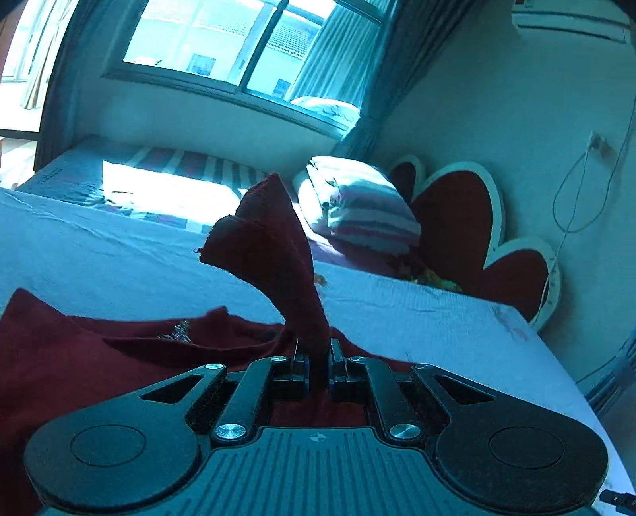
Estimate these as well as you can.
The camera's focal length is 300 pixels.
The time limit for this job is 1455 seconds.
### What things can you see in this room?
Bed, headboard, dark red garment, folded bedding, window, curtains, air conditioner, cables, black gripper

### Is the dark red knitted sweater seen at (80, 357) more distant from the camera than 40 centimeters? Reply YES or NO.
NO

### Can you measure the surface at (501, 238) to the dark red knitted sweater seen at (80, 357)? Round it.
137 centimeters

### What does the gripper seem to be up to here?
Handling a piece of clothing on a bed, perhaps to fold it

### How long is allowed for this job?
The job has a time limit of 1455 seconds.

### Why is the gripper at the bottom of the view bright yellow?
It isn't yellow; it's black.

